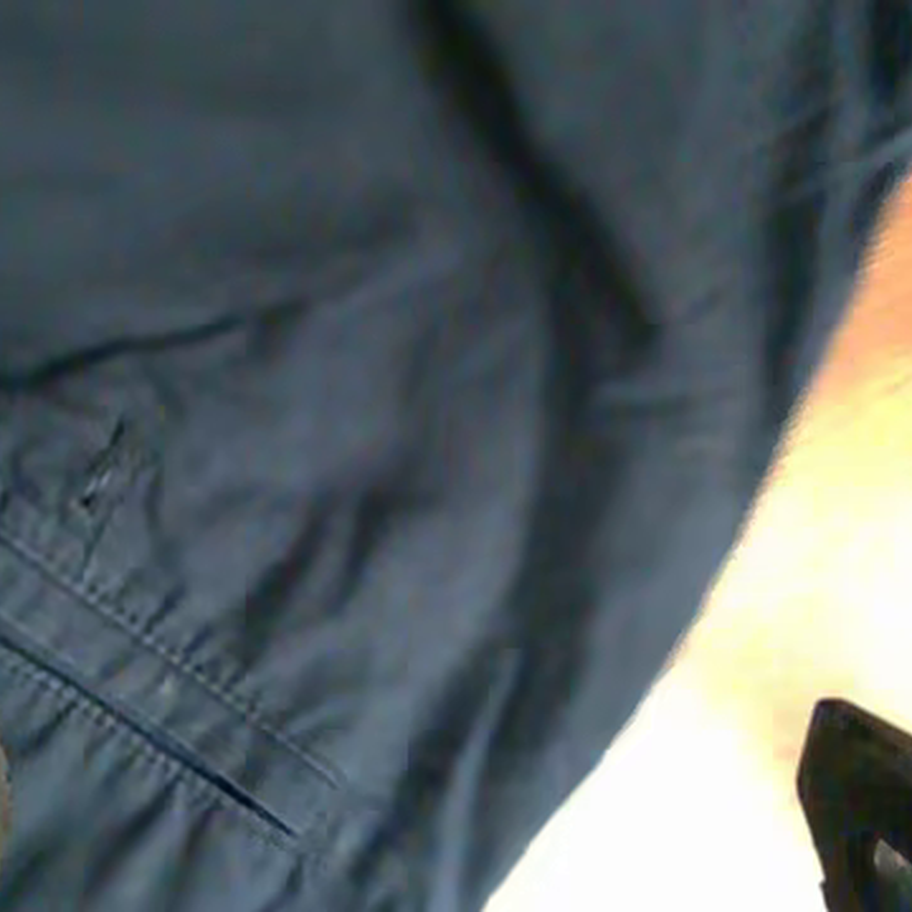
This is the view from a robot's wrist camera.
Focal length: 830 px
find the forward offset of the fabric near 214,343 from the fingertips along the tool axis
3.7 in

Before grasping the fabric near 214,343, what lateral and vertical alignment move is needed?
left: 1.6 in, up: 0.7 in

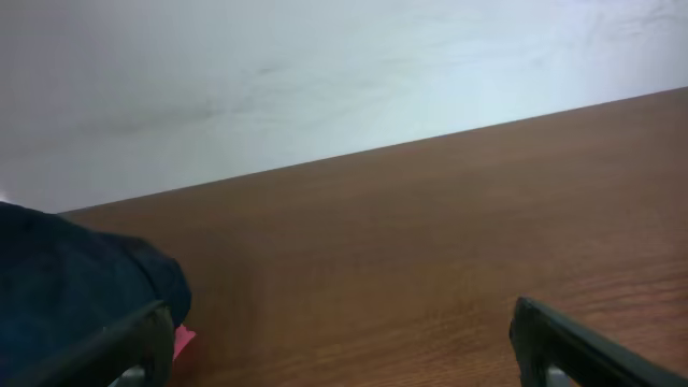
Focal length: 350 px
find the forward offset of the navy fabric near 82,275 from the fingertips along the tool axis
4.4 in

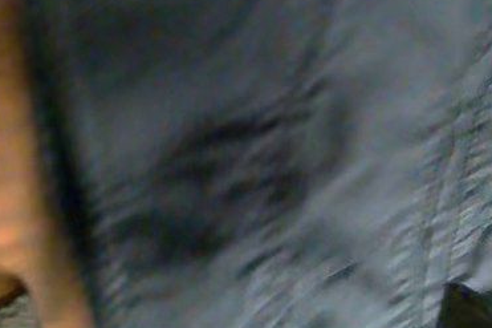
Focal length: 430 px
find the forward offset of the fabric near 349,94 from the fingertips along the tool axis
1.9 in

